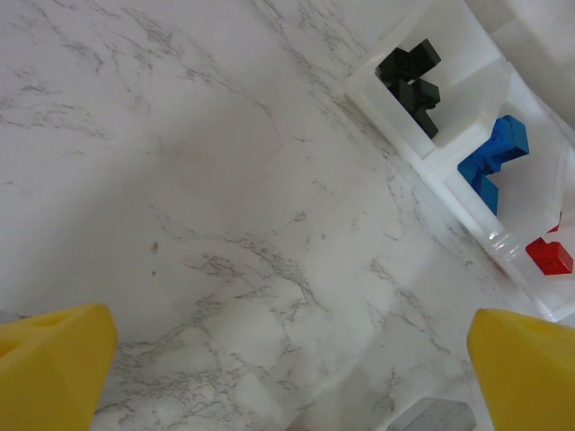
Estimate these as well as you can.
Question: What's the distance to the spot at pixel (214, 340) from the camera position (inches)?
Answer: 9.0

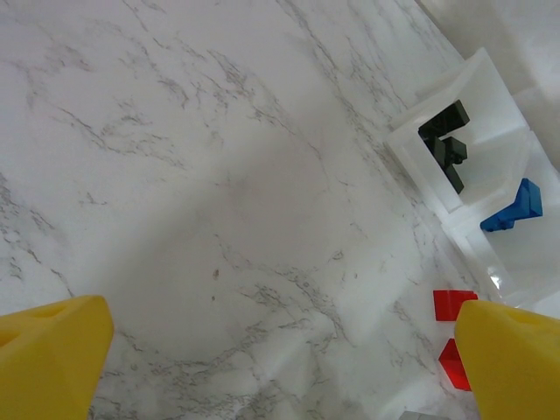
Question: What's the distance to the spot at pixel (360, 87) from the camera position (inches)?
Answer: 14.9

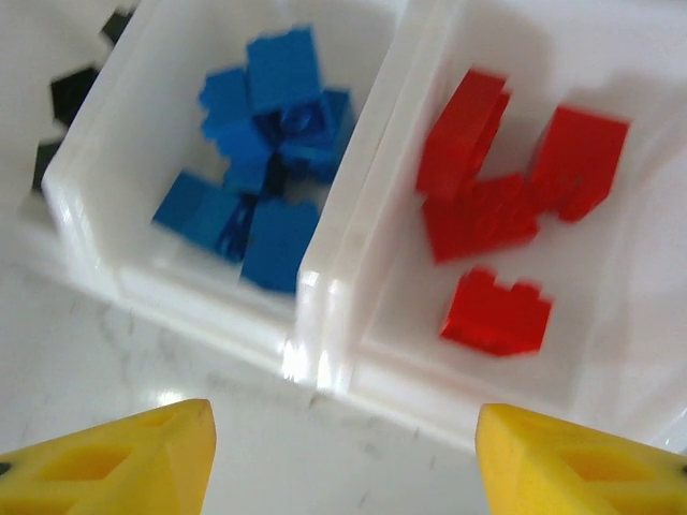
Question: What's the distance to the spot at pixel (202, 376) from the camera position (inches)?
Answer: 8.8

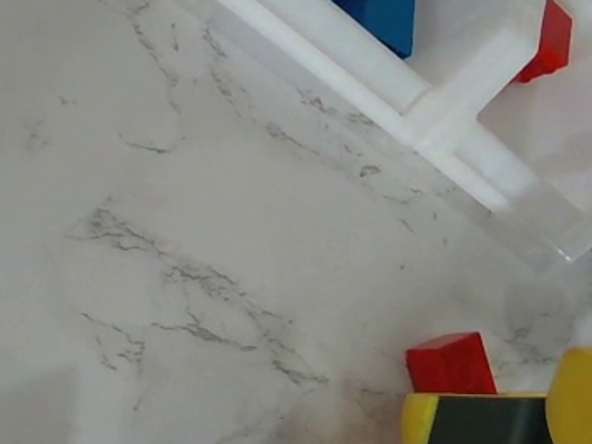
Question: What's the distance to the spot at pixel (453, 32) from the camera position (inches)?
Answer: 12.4

